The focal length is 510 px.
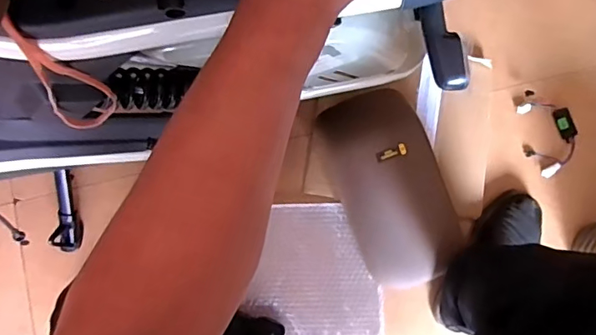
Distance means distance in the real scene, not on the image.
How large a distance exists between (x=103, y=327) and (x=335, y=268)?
653 millimetres

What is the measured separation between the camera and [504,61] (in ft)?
3.240

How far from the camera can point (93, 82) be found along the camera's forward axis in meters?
0.461

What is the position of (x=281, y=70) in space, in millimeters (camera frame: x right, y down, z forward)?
(-9, -55, 289)

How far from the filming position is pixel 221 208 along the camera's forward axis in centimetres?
29.4

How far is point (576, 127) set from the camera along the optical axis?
37.35 inches

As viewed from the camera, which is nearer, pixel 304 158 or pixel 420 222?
pixel 420 222

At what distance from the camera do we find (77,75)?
442 millimetres

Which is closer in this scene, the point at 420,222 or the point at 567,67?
the point at 420,222

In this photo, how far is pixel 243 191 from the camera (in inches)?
11.75

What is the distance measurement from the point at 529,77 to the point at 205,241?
2.912ft

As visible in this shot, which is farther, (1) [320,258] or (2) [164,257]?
(1) [320,258]

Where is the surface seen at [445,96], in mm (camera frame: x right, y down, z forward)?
(274, -133, 944)

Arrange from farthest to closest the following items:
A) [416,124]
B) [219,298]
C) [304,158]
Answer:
[304,158] > [416,124] > [219,298]

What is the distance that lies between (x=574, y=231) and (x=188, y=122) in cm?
85.7

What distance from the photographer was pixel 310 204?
2.981 feet

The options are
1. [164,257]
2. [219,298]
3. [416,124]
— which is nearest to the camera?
[164,257]

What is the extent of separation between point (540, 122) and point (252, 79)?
83.6 centimetres

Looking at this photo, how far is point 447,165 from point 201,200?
0.727 m

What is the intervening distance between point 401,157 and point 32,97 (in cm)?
55.6

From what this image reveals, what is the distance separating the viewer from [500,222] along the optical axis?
2.893 ft

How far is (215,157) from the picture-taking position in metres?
0.284

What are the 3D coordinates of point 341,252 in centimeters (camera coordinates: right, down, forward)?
(7.8, 15.2, 90.2)
